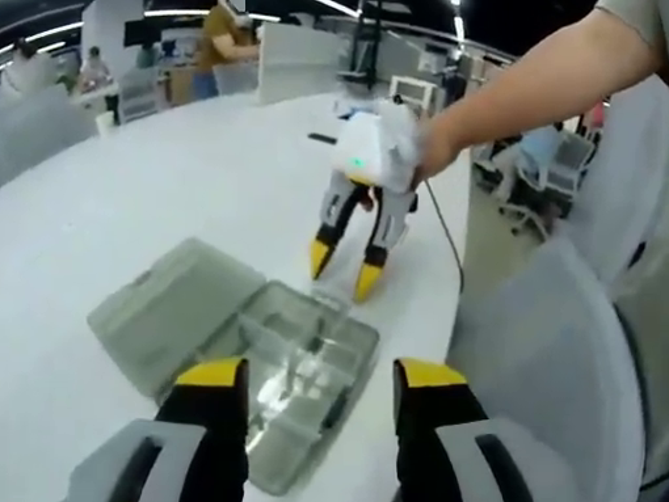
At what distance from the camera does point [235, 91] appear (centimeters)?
127.2 cm

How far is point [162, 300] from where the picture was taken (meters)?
0.257 m

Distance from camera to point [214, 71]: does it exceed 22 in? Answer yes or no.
yes

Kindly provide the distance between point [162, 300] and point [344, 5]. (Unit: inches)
224.4 in

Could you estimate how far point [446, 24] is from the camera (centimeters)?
371.0 cm

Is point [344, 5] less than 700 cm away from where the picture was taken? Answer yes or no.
yes

